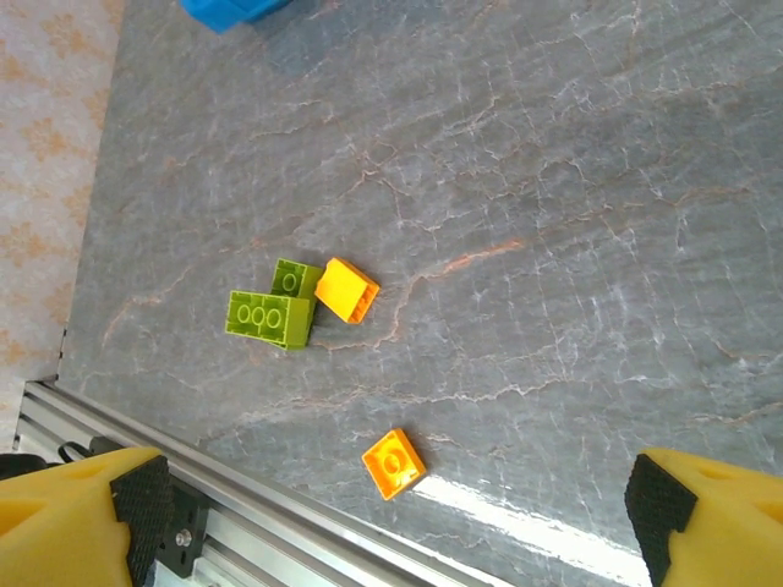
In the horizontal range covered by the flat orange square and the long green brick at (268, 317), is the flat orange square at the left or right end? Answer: right
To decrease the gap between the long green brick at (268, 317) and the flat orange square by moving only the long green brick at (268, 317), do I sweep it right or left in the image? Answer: right
